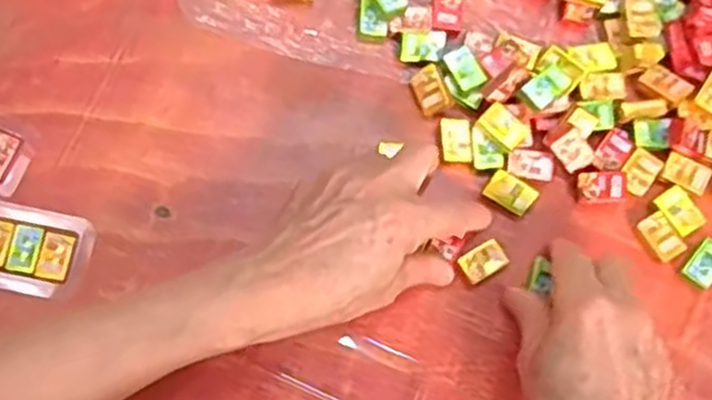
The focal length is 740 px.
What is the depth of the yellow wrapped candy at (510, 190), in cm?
40.9
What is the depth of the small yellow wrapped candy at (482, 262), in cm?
40.5
